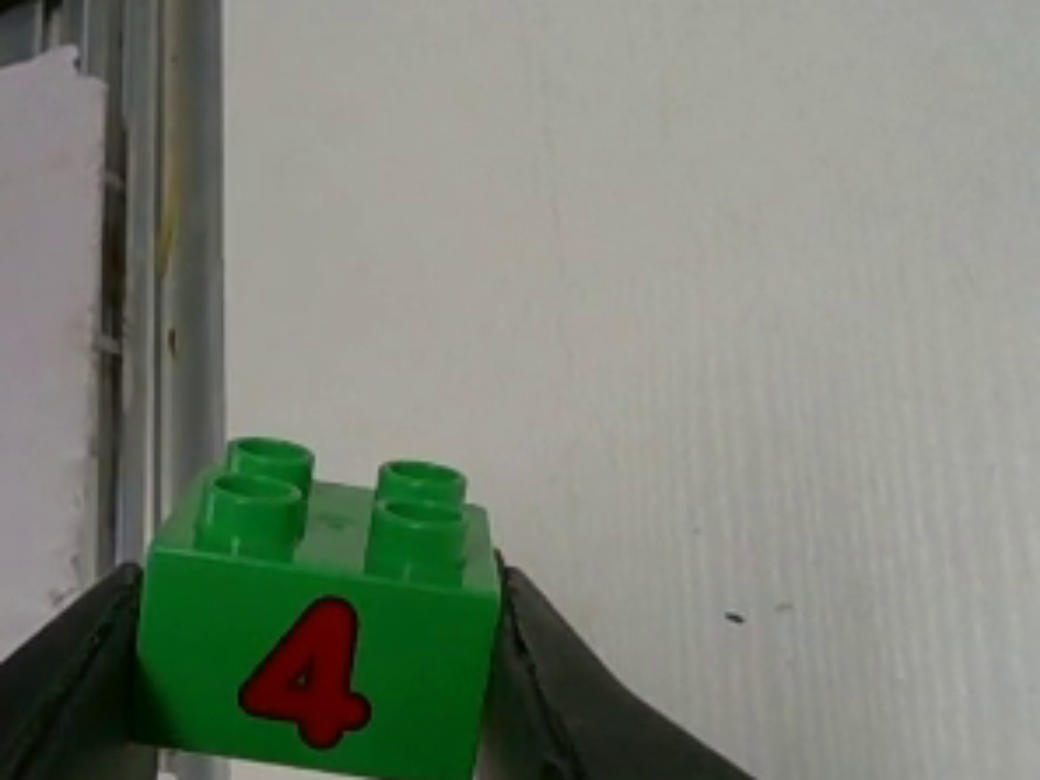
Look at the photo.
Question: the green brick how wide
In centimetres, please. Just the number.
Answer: 3.1

